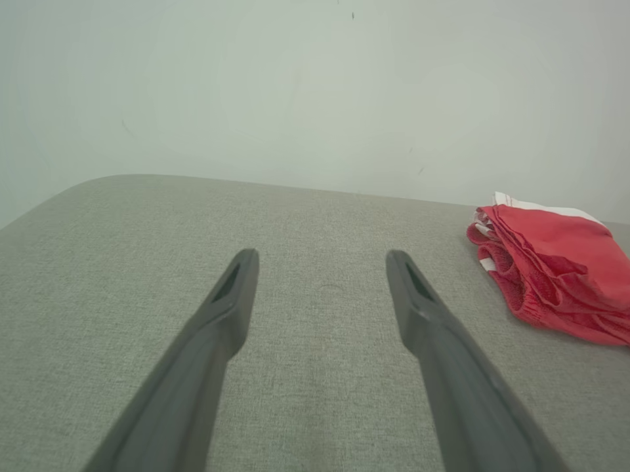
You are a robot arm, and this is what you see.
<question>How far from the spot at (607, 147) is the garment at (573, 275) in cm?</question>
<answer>60.5</answer>
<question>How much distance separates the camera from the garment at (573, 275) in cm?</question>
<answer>24.5</answer>
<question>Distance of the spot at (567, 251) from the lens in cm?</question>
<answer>29.1</answer>
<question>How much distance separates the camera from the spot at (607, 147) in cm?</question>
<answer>64.3</answer>
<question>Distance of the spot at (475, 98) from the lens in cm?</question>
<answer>60.1</answer>
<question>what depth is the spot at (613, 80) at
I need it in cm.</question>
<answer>58.3</answer>
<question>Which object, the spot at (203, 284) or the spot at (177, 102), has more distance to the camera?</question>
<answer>spot at (177, 102)</answer>
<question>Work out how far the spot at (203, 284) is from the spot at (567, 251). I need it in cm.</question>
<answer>33.1</answer>
